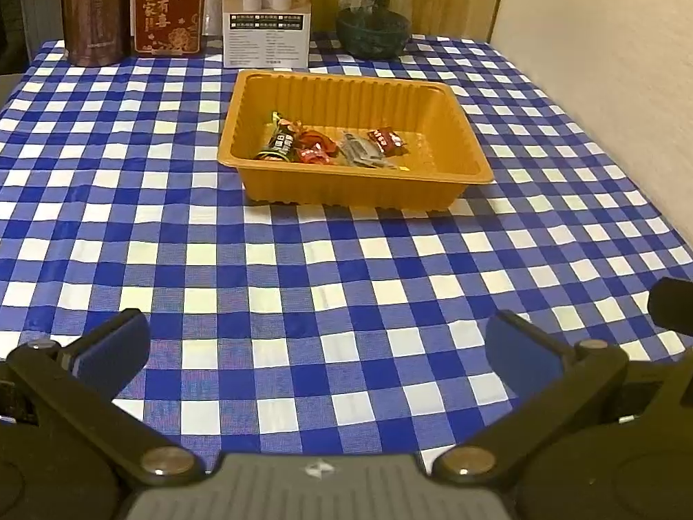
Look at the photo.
Question: Does the part of the distant orange plastic tray @ (x=460, y=125) lie within pixel columns 0 to width / 2?
[a] yes [b] no
Answer: [b] no

Question: Would a gripper entering from the right border of the photo reach the distant orange plastic tray @ (x=460, y=125) sooner than one entering from the left border?
[a] yes [b] no
Answer: [a] yes

